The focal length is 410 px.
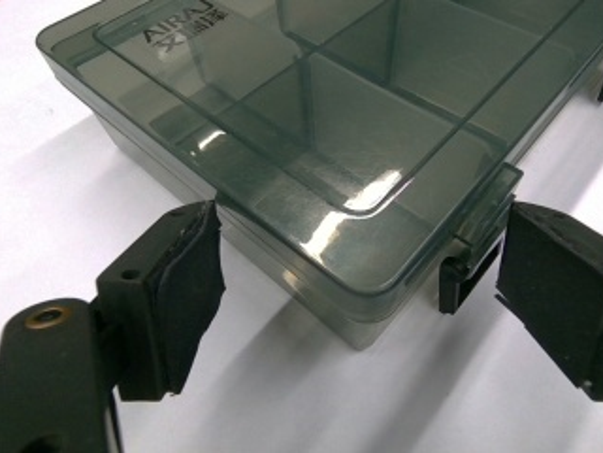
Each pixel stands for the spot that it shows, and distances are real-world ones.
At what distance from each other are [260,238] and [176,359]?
0.092ft

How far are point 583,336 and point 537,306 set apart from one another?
0.040 feet

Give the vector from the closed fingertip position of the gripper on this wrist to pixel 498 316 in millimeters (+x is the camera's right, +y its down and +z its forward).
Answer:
(39, 24, 5)

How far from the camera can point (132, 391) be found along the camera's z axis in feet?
0.227

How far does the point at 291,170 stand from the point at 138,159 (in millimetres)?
82

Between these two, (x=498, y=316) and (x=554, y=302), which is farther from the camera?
(x=498, y=316)

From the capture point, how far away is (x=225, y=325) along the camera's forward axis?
0.403ft

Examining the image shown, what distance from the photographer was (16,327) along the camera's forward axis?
6.4cm

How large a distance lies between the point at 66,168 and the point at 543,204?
0.582 ft

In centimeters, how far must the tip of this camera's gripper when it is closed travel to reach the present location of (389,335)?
3.0

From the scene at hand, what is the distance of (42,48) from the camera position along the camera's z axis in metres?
0.131

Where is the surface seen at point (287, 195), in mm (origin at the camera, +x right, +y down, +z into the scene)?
(-3, -7, 90)

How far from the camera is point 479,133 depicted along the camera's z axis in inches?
3.51

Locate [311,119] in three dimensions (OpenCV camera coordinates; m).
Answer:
(0.003, -0.026, 0.099)

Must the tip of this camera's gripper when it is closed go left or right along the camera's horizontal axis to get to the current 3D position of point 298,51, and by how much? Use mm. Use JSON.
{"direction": "left", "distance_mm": 19}

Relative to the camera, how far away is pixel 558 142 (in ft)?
0.490

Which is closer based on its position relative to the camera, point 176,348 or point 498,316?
point 176,348

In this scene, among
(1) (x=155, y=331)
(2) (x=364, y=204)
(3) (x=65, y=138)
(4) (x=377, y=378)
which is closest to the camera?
(1) (x=155, y=331)

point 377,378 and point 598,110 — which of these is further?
point 598,110

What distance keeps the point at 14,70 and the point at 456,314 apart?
0.226 meters

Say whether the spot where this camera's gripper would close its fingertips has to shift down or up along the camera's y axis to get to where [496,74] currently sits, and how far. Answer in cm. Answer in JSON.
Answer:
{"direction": "up", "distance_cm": 4.0}

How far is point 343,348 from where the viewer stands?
4.53 inches

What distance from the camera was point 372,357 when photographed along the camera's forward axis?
113 millimetres

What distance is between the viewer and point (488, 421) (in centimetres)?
10.1

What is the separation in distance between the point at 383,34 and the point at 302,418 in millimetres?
107

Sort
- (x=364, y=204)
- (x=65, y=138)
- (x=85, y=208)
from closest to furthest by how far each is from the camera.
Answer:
1. (x=364, y=204)
2. (x=85, y=208)
3. (x=65, y=138)

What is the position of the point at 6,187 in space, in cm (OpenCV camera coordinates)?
(-11.1, -1.5, 16.3)
